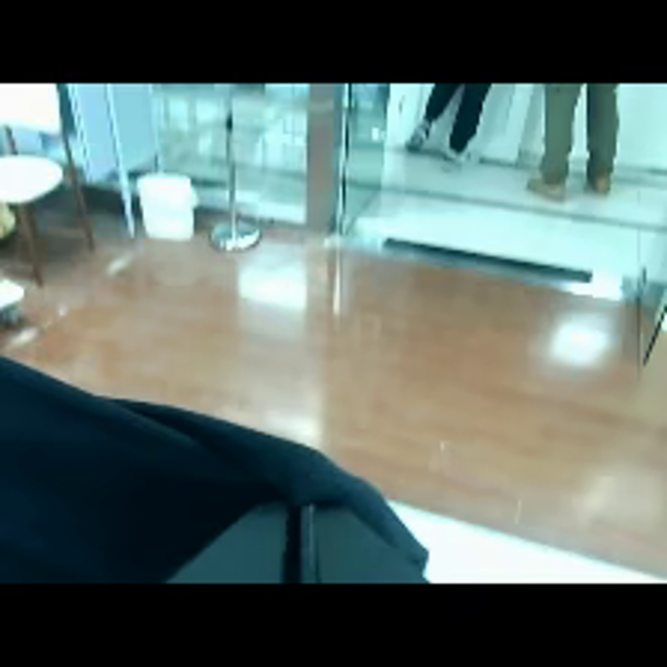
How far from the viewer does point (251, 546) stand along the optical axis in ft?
0.481

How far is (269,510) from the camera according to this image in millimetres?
172

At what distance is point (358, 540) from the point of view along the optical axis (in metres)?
0.151

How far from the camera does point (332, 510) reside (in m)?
0.172

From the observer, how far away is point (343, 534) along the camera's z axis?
155 millimetres

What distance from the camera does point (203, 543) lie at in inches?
7.78
